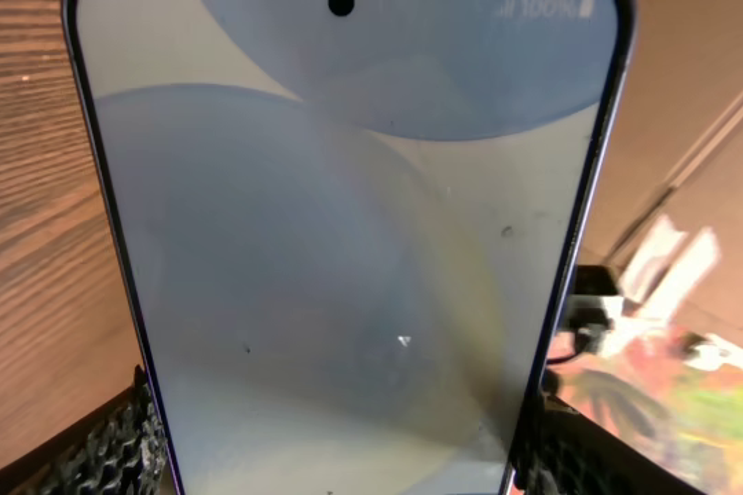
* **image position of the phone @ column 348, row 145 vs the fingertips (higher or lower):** higher
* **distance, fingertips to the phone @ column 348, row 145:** 6cm
